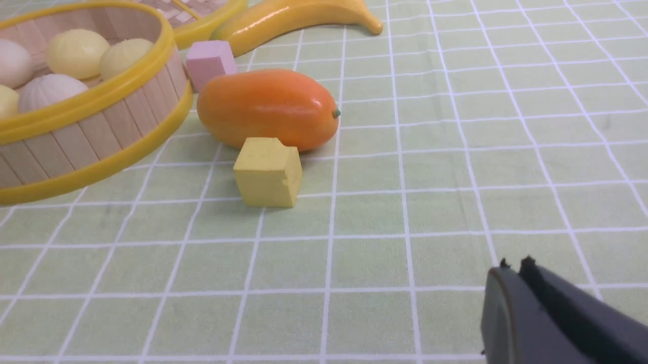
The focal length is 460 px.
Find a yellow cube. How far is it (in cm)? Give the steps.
Location: (268, 173)
Endpoints: (266, 207), (269, 137)
Span in pixels = sqrt((269 - 266)**2 + (207 - 137)**2) = 70 px
Actual span ~ 4.8 cm
Depth = focal length * actual span / span in pixels = 460 * 4.8 / 70 = 31.5 cm
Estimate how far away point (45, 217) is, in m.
0.34
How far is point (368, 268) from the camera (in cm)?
27.3
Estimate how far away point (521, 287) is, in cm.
8.7
